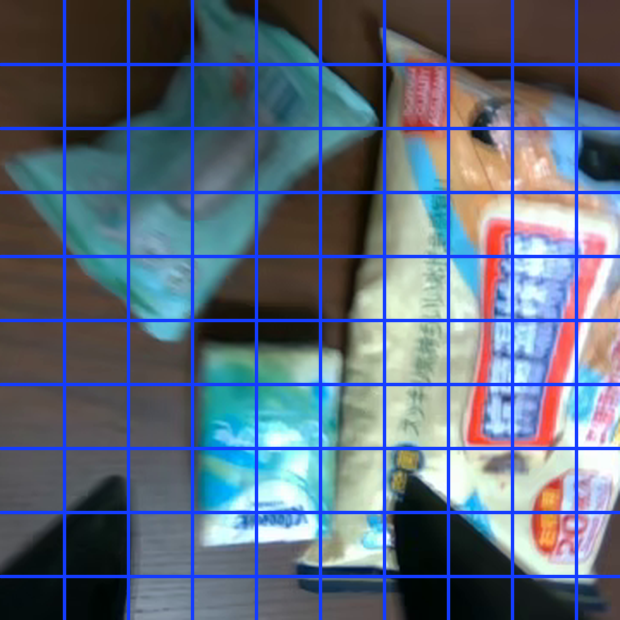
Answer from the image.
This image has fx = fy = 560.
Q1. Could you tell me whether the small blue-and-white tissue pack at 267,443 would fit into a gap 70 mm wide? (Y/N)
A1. Y

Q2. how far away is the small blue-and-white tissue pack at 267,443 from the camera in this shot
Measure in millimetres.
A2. The photo places the small blue-and-white tissue pack at 267,443 at a depth of 202 mm.

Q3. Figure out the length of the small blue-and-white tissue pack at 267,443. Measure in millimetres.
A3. The estimated length of the small blue-and-white tissue pack at 267,443 is 74 mm.

